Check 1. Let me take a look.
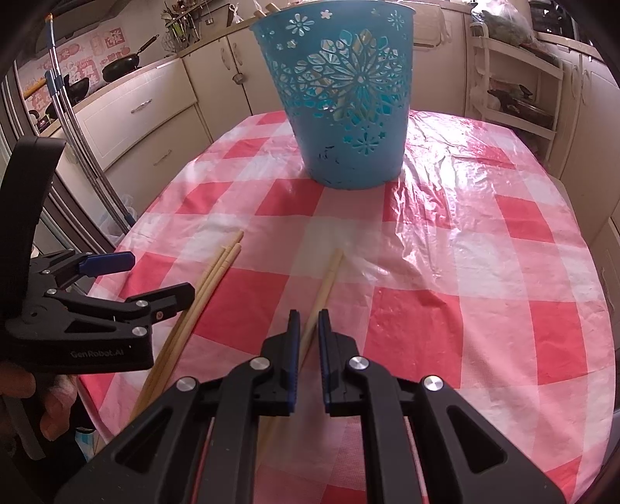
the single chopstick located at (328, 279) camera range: 0.147 meters
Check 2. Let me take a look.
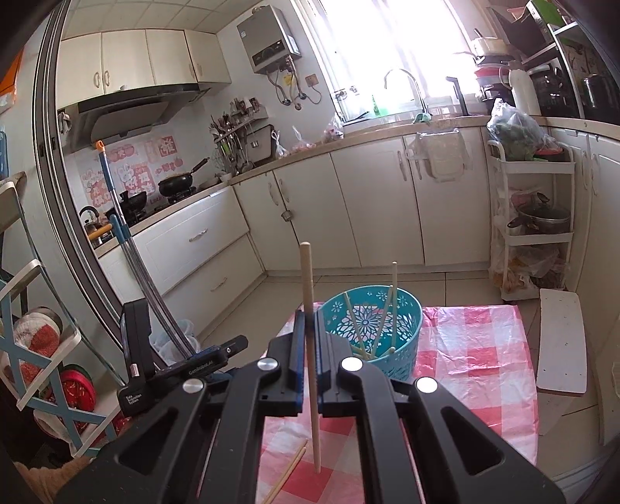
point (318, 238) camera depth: 1.383 meters
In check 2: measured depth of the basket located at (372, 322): 0.312 meters
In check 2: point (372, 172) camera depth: 1.044 meters
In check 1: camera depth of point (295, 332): 0.102 meters
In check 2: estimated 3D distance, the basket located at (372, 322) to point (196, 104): 2.306 meters
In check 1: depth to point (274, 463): 0.083 meters
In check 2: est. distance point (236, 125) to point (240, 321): 1.502 meters
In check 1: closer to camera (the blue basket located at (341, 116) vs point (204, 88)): the blue basket located at (341, 116)
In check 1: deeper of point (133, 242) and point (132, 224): point (132, 224)
